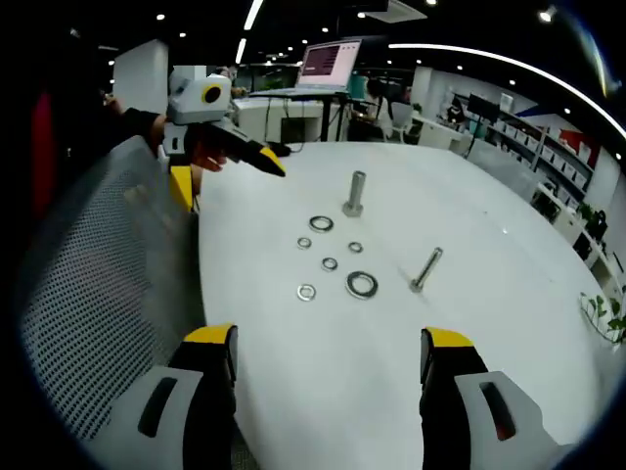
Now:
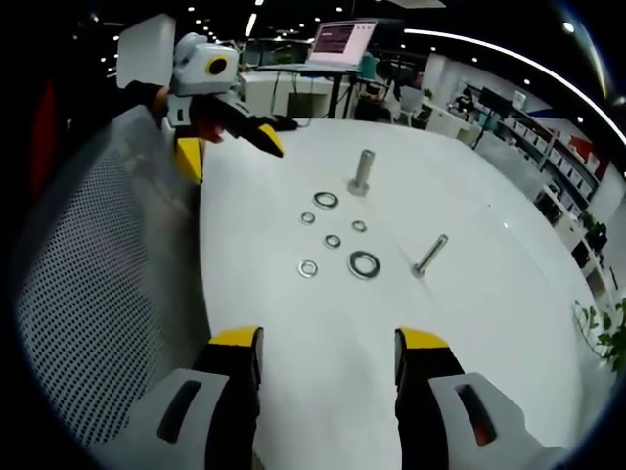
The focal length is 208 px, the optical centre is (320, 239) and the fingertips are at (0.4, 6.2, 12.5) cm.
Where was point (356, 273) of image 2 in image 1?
[354, 293]
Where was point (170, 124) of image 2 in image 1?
[165, 152]
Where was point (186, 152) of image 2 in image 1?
[178, 181]
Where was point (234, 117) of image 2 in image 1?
[232, 142]
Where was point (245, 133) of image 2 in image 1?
[246, 157]
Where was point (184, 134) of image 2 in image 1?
[178, 162]
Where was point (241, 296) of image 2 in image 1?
[242, 320]
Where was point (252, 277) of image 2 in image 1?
[252, 302]
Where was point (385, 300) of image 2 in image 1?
[385, 317]
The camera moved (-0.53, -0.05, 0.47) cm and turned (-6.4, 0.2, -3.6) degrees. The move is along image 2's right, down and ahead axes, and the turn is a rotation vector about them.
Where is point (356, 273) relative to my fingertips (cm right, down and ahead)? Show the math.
Match in image 1: (354, 293)
Lens distortion: small
Without the rotation = (354, 293) rotated by (6.4, -0.2, 3.6) degrees = (350, 271)
Disparity in x = 350 − 356 = -6 px, too small to triangulate
Depth by eye ≈ 20.7 cm
Right of the camera ≈ 3.7 cm
Down from the camera ≈ 3.5 cm
From the fingertips = (right, down, depth) − fingertips = (3.7, 3.5, 20.7) − (0.4, 6.2, 12.5) = (3.3, -2.7, 8.2) cm
Would the fingertips close on that exact spot? no
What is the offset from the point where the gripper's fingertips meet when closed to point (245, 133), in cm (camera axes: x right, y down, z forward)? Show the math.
Match in image 1: (246, 157)
Lens distortion: too large to triangulate
Depth by eye ≈ 22.6 cm
Right of the camera ≈ -9.3 cm
Down from the camera ≈ -13.3 cm
From the fingertips = (right, down, depth) − fingertips = (-9.3, -13.3, 22.6) − (0.4, 6.2, 12.5) = (-9.7, -19.5, 10.1) cm
Would the fingertips close on that exact spot? no
